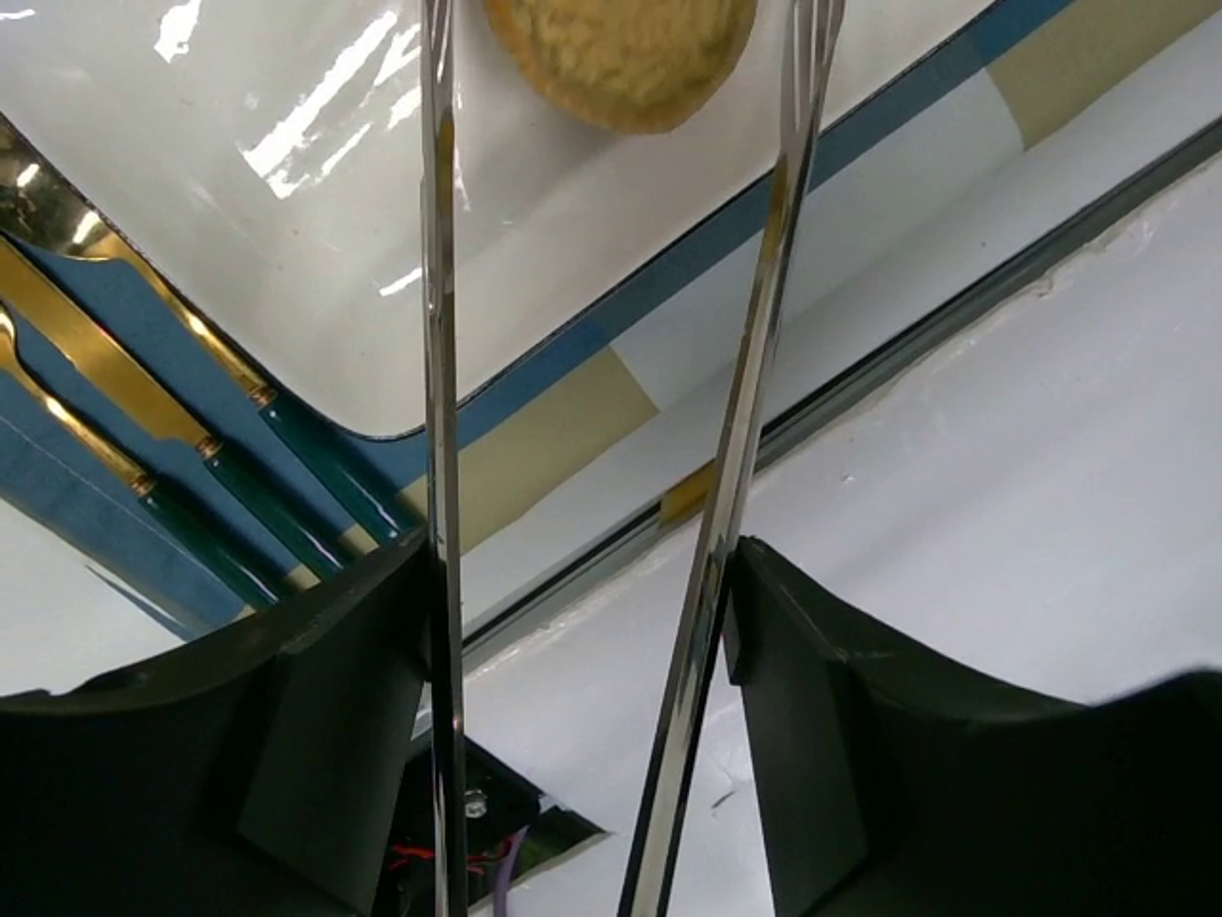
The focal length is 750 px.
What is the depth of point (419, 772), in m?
0.32
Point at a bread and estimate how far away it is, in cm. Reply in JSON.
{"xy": [631, 65], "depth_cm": 17.0}
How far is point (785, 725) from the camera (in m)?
0.10
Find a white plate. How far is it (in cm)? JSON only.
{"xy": [243, 132], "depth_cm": 19.0}
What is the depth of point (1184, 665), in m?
0.38
